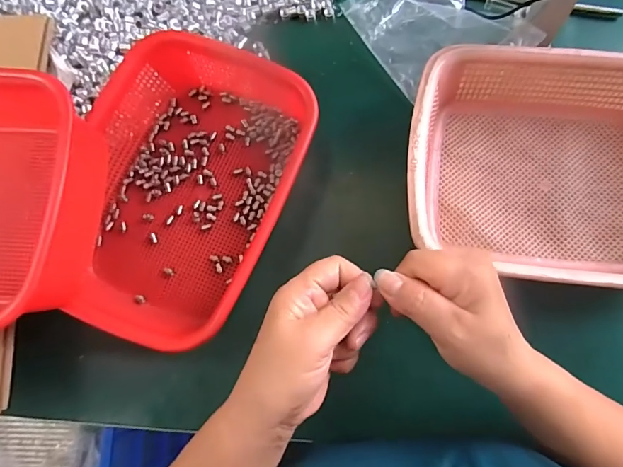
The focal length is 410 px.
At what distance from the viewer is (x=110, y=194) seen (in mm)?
473

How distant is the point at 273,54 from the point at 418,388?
0.411m

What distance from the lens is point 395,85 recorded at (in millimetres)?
456

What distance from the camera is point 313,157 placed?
0.467 m

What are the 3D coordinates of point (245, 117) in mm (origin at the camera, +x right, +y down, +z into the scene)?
(-72, -131, 476)

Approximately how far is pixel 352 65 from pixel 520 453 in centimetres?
41.8

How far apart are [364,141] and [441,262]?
0.770ft

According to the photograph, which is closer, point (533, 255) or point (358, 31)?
point (533, 255)

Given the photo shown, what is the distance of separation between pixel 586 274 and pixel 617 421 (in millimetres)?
113

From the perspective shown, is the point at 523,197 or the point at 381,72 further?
the point at 381,72

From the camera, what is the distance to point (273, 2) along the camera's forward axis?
1.677 feet

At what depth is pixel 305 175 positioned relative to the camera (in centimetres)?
46.6

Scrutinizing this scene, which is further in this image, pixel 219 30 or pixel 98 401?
pixel 219 30

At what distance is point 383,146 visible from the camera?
449 mm

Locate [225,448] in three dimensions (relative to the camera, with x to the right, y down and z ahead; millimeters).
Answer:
(-52, 133, 261)

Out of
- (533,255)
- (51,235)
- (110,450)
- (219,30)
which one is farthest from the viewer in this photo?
(110,450)

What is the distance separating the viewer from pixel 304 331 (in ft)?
0.839

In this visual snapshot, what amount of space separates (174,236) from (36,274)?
0.148 m

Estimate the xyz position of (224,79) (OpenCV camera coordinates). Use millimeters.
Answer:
(-98, -179, 491)

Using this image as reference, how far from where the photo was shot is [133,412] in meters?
0.441

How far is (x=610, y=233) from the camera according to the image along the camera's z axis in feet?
1.271

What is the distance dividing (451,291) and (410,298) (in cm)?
2.6

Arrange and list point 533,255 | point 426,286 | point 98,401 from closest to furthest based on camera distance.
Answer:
1. point 426,286
2. point 533,255
3. point 98,401
